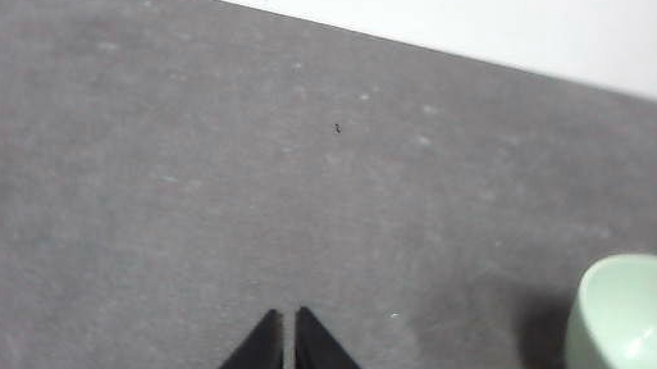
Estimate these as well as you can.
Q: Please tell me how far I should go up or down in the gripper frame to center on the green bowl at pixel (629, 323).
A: 4.0 inches down
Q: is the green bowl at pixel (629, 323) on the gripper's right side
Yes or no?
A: Yes
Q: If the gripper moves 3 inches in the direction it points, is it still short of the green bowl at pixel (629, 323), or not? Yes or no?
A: Yes
